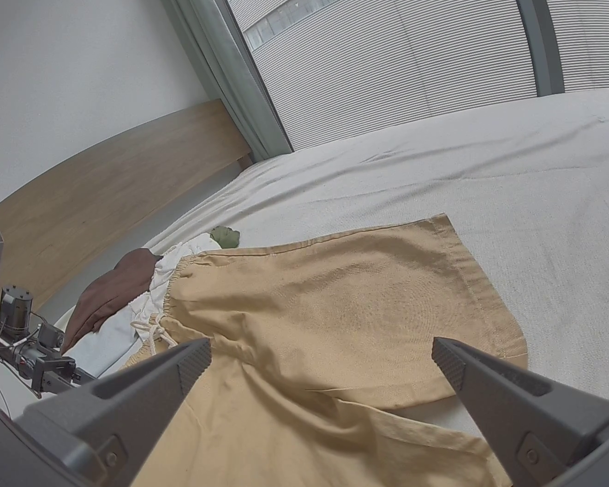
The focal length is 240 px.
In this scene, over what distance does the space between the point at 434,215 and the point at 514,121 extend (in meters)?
0.488

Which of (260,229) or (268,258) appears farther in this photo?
(260,229)

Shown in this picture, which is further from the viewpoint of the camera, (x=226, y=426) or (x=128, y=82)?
(x=128, y=82)

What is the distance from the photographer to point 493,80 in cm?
69.7

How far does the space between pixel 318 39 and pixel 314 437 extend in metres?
1.394

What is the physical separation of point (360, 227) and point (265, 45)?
1.307m

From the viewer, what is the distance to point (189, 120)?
110.9 cm

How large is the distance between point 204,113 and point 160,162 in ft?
1.332

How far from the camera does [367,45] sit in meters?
0.860

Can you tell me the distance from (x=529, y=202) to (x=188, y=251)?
2.020 ft

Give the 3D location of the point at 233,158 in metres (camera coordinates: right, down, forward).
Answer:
(-0.423, -0.488, 1.319)

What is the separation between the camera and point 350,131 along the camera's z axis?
1.157 meters

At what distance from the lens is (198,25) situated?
942 millimetres

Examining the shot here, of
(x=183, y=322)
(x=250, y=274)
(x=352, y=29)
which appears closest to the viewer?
(x=183, y=322)

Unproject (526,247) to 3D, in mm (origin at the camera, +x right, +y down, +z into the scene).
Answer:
(239, 10, 196)

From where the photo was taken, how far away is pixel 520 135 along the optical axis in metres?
0.379

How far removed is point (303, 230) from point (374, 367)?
1.012ft

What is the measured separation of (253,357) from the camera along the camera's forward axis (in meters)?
0.234

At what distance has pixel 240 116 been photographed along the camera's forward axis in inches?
49.27

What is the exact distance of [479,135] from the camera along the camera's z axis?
46.7 centimetres

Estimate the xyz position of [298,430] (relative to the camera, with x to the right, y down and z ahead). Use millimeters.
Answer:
(-7, 155, 172)

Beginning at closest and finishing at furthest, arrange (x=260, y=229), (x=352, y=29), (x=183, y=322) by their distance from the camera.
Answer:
(x=183, y=322) → (x=260, y=229) → (x=352, y=29)

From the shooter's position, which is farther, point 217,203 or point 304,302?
point 217,203
